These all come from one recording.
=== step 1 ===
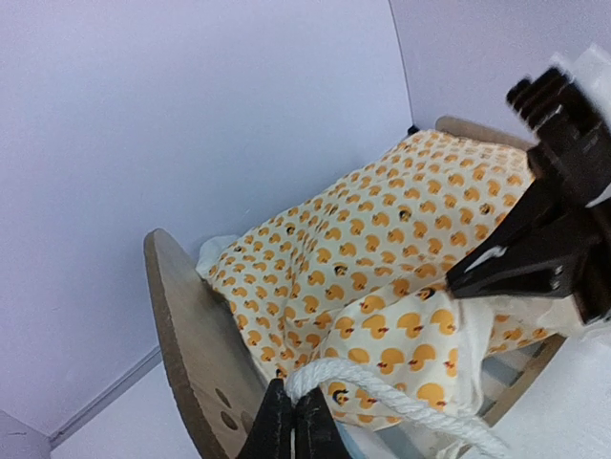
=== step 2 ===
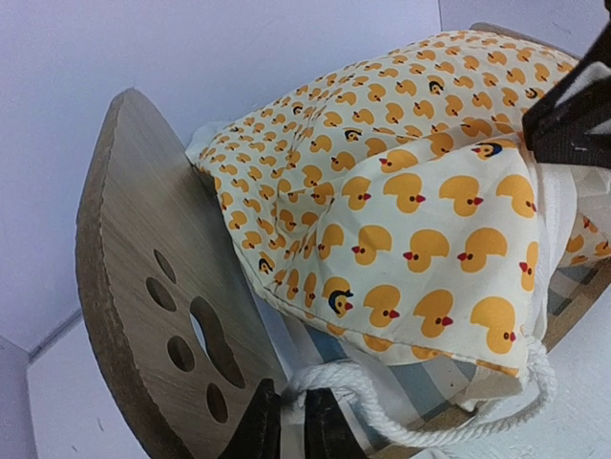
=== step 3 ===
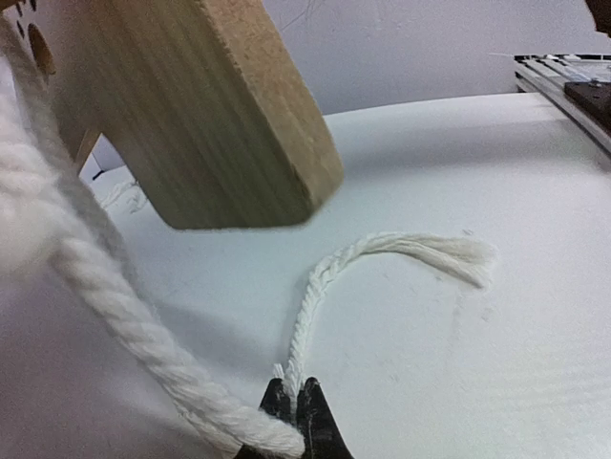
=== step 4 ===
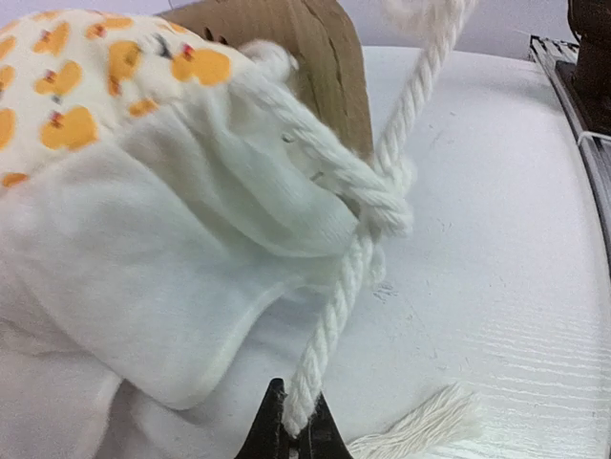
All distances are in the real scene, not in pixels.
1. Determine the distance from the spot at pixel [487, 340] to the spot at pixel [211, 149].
Looks like 15.1 cm.
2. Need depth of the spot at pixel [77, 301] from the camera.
The camera is 7.4 cm from the spot at pixel [77, 301].
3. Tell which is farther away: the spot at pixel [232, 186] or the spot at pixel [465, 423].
The spot at pixel [465, 423], by depth.
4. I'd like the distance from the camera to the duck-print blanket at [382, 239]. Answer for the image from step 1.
The camera is 30.8 cm from the duck-print blanket at [382, 239].
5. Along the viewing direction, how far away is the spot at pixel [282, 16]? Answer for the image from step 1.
Roughly 50.2 cm.
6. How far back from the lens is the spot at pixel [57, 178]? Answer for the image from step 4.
Looks like 6.2 cm.
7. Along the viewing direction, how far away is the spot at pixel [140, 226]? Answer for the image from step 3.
29.1 cm.
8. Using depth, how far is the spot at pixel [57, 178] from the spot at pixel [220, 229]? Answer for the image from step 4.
About 4.8 cm, straight-line.
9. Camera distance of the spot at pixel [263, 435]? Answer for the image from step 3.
About 6.3 cm from the camera.
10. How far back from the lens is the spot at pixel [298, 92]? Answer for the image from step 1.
The depth is 58.1 cm.
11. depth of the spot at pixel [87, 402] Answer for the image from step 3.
Approximately 13.7 cm.
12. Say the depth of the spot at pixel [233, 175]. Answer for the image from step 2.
27.7 cm or so.
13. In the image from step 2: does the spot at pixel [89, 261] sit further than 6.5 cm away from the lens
Yep
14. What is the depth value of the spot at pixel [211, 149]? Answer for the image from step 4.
About 7.5 cm.
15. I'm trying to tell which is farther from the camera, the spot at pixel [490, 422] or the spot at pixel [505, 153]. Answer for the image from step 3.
I think the spot at pixel [505, 153].
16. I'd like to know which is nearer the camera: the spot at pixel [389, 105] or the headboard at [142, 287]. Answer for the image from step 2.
The headboard at [142, 287] is nearer the lens.
